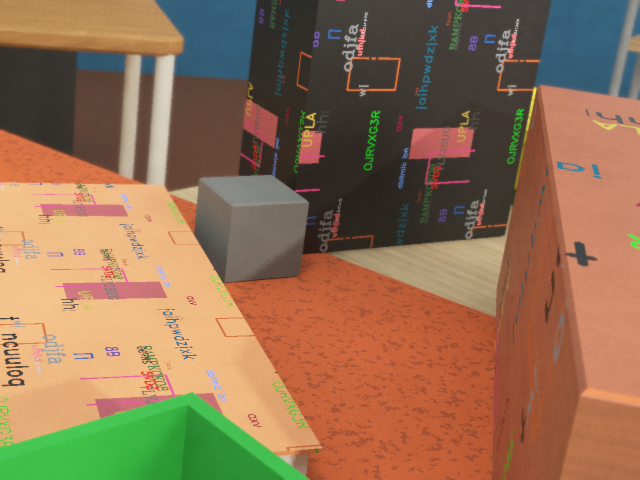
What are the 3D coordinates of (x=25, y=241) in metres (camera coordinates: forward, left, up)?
(0.286, 0.078, 0.000)

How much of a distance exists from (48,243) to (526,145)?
136mm

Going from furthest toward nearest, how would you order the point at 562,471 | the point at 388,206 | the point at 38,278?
the point at 388,206, the point at 38,278, the point at 562,471

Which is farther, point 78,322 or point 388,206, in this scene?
point 388,206

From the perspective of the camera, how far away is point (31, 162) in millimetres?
390

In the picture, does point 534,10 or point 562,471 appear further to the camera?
point 534,10

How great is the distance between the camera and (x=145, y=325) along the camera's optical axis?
0.812ft

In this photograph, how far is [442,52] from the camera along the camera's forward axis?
0.34 meters

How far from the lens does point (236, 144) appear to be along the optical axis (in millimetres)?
2818

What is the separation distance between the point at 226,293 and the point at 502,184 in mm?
135

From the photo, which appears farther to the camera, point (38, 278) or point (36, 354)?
point (38, 278)

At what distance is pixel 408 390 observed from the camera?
0.26m

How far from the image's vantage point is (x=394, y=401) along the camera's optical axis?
0.26m

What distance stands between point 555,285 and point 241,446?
0.06 meters

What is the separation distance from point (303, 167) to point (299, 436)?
0.426 ft

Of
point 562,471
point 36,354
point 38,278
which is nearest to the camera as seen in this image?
point 562,471

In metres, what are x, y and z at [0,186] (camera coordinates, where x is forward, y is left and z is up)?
(0.324, 0.096, 0.016)

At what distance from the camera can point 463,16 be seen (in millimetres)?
334

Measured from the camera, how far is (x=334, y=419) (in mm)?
244

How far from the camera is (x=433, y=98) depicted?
0.34 meters

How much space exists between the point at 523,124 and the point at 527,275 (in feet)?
0.47

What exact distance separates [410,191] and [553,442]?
21.0 centimetres

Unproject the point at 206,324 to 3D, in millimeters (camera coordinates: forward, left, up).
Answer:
(252, 27, -20)
